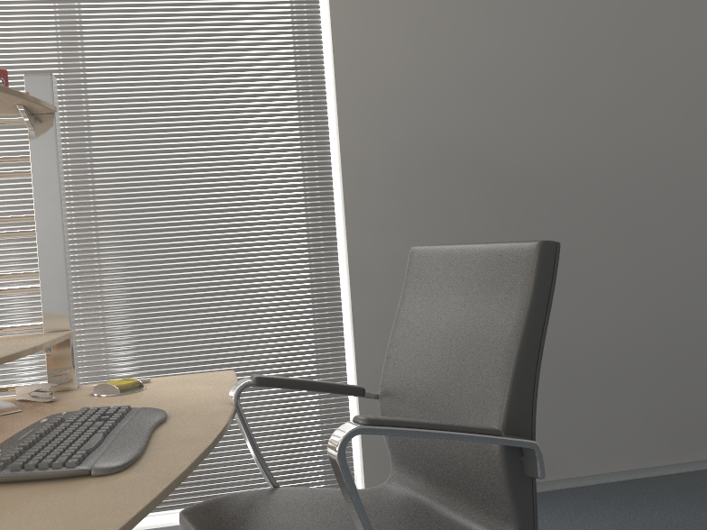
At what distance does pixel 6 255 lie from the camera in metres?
2.91

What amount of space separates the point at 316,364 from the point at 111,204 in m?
1.00

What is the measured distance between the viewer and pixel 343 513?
1610 millimetres

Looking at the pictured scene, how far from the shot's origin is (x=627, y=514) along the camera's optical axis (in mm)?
2966

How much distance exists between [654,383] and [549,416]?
0.48 meters

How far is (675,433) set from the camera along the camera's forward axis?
342 centimetres

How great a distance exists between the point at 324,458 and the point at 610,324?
130 cm

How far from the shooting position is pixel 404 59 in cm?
314

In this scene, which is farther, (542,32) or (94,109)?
(542,32)

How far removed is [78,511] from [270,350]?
2036mm

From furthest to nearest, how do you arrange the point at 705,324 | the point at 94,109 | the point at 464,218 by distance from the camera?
the point at 705,324 > the point at 464,218 > the point at 94,109

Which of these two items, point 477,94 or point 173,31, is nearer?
point 173,31

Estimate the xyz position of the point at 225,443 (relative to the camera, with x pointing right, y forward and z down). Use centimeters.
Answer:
(-49, 309, 69)

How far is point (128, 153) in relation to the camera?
9.81ft

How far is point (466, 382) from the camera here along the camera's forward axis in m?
1.58

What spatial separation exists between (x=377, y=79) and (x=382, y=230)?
1.94 ft

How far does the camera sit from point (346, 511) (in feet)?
5.34

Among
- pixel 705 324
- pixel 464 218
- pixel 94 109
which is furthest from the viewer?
pixel 705 324

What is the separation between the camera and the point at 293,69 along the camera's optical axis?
3.12 metres

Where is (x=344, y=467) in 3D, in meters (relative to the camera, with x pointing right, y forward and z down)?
(-0.02, 1.26, 0.32)

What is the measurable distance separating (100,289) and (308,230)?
2.71ft

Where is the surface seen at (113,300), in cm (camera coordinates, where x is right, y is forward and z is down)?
(-91, 300, 13)
